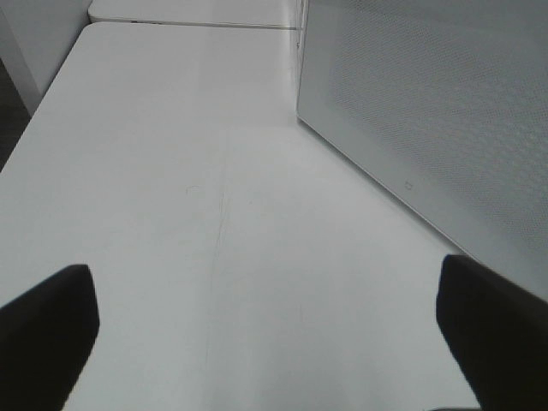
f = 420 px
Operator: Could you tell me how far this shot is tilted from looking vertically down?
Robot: roughly 39 degrees
